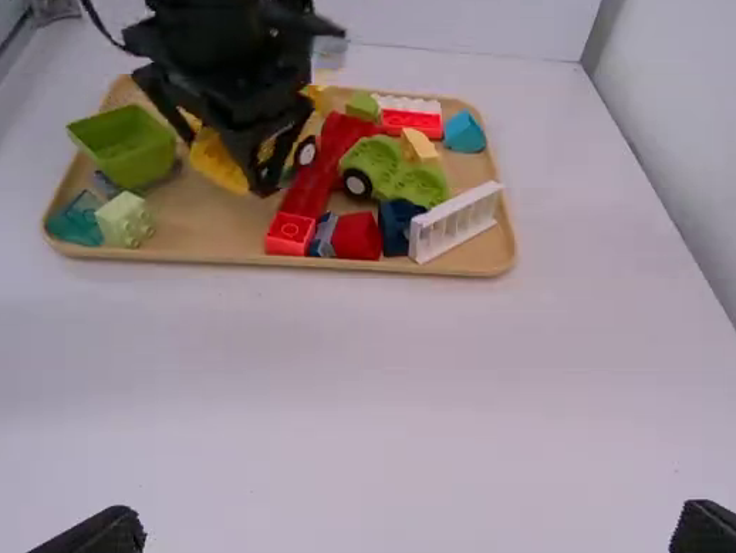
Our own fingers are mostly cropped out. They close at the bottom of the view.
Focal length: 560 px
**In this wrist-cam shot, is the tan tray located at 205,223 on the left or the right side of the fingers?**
That's left.

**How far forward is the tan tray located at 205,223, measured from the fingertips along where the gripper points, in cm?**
38.1 centimetres more.

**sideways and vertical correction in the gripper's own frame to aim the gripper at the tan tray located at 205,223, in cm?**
It's 17.0 centimetres left and 4.8 centimetres down in the gripper's frame.

